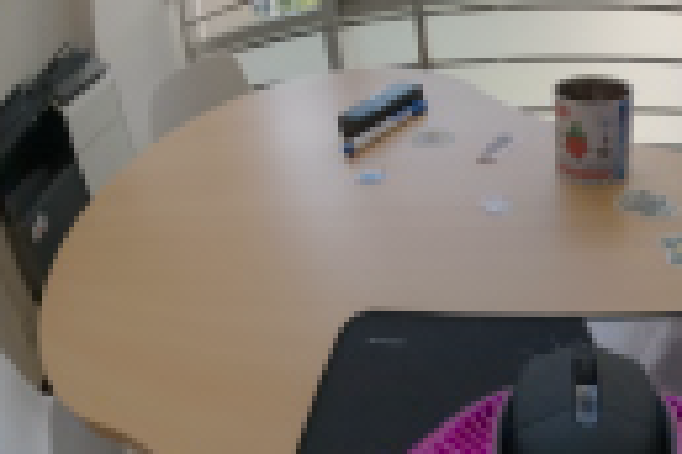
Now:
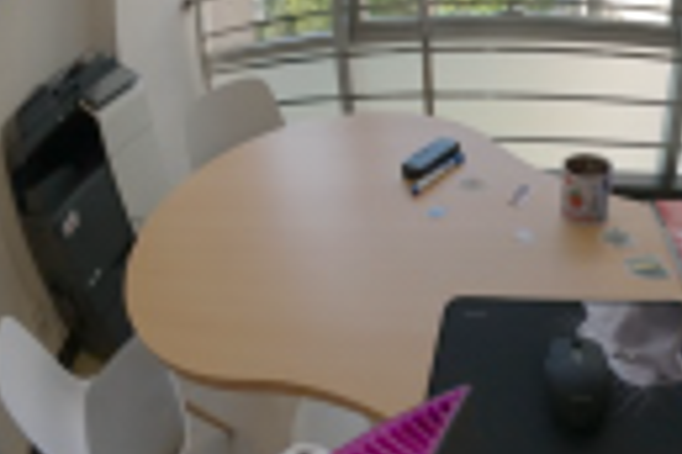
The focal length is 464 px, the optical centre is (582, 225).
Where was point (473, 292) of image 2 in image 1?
[397, 305]
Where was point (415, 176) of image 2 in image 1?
[352, 132]
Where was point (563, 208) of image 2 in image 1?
[558, 160]
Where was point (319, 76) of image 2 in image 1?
[307, 52]
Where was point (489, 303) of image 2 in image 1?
[416, 322]
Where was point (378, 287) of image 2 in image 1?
[262, 293]
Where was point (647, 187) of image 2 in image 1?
hidden
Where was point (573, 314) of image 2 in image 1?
[567, 342]
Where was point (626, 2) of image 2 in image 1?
out of view
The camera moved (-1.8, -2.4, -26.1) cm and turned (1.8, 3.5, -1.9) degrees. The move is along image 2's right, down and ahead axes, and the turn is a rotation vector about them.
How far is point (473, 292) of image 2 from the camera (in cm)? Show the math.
In image 1: (397, 305)
Lens distortion: too large to triangulate
Depth by eye ≈ 55.9 cm
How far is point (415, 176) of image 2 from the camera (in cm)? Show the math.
In image 1: (352, 132)
Lens distortion: too large to triangulate
Depth by eye ≈ 75.2 cm
